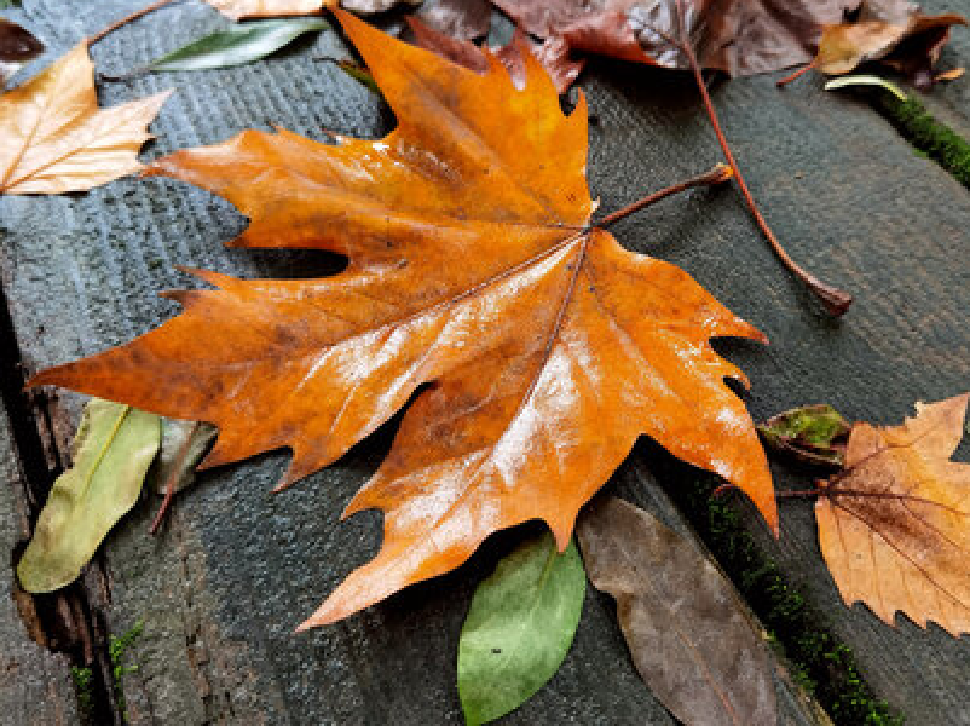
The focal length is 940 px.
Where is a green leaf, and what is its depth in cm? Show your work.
Position in the image: (90, 492)
Edges: (35, 591), (136, 410)
Size in pixels = sqrt((136 - 35)^2 + (591 - 410)^2) = 207 px
True size ≈ 5.1 cm
Distance = focal length * true size / size in pixels = 940 * 5.1 / 207 = 23.2 cm
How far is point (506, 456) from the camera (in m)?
0.22
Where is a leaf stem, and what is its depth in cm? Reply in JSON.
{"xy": [809, 279], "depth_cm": 26.7}
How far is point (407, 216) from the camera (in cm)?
24.2
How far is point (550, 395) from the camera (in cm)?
22.8
